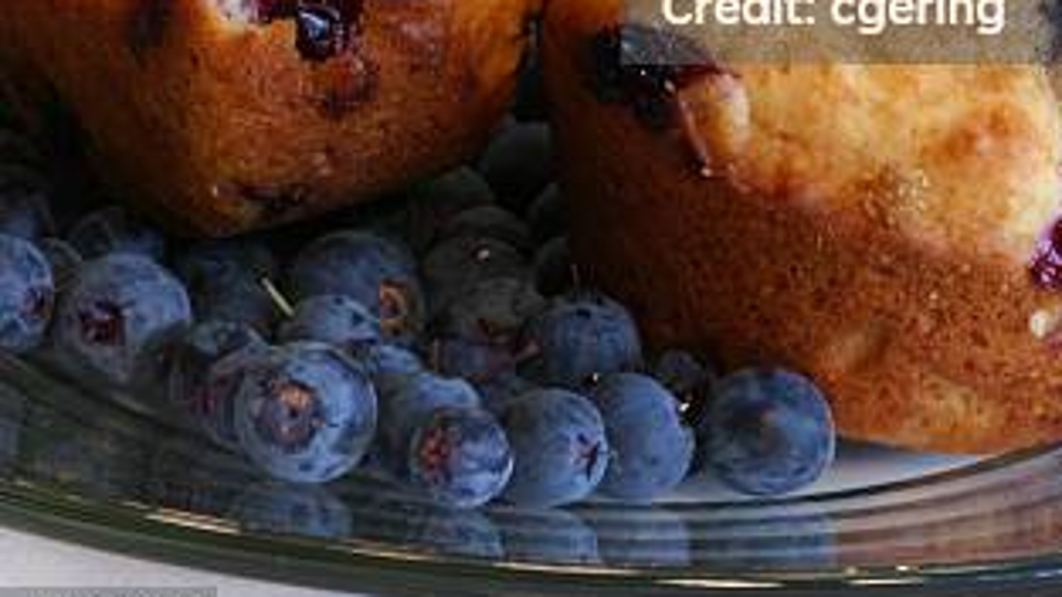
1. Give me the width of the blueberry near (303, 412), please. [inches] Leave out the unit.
0.5
